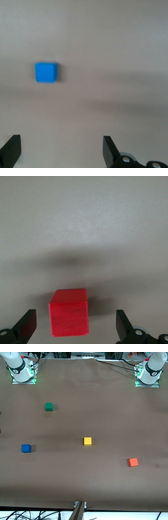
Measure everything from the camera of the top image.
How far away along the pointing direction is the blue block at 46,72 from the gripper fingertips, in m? 0.206 metres
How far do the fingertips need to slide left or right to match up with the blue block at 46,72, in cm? 5.4 centimetres to the left
